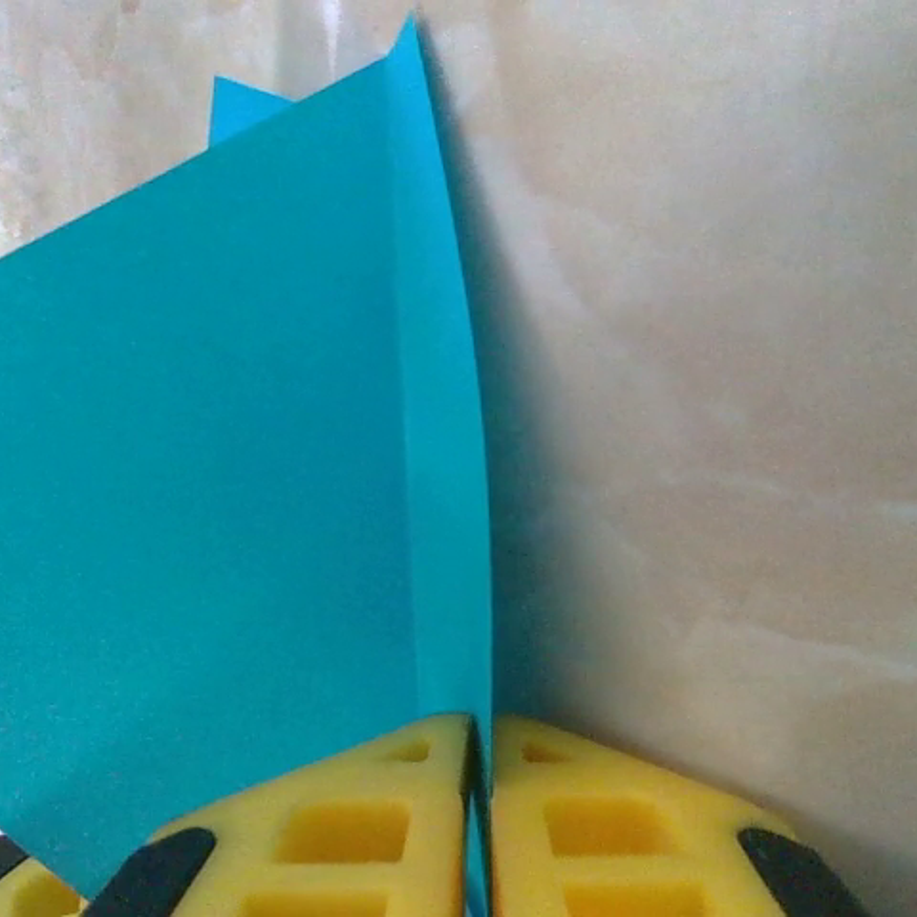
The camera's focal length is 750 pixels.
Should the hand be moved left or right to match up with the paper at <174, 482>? left
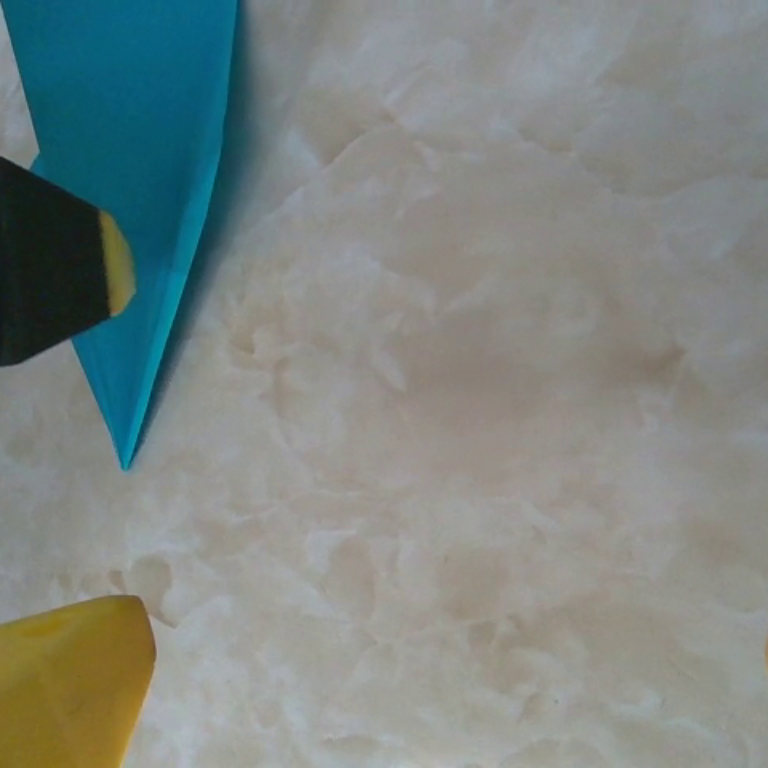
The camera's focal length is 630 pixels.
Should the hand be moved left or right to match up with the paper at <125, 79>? left
